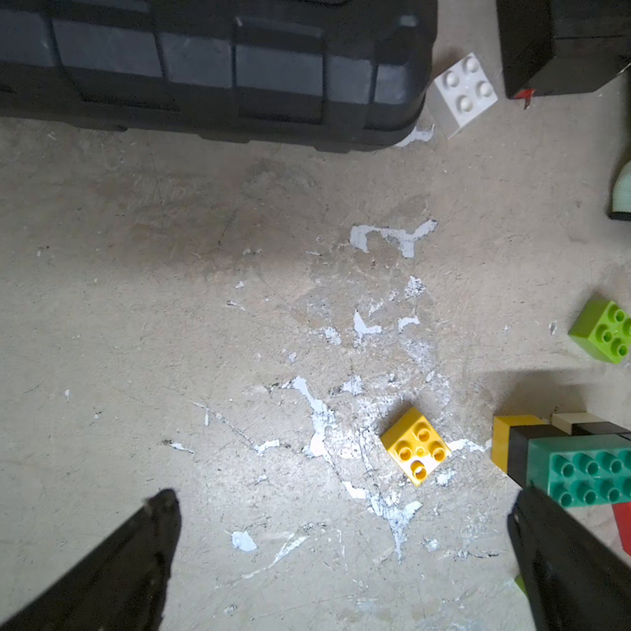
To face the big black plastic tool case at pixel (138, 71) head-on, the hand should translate 3.4 in left and 4.1 in up.
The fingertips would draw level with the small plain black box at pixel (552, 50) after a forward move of 7.1 in.
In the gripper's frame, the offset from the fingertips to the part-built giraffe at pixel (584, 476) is 5.3 in right, 3.4 in down and 3.2 in forward.
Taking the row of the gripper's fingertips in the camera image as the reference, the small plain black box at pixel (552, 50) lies above it.
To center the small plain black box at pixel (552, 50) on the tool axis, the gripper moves 4.5 in right and 4.8 in up.
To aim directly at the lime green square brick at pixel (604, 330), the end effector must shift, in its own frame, down.
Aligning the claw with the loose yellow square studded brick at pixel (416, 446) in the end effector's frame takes 1.6 in right and 3.5 in down.
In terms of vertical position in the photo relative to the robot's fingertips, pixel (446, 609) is further down.
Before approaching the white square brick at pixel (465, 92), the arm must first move 2.7 in right and 4.0 in up.
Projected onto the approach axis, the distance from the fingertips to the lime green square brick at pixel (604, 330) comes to 5.9 in.
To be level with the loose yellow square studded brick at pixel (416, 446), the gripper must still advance 4.1 in.
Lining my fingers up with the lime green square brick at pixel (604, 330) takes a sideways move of 6.8 in right.
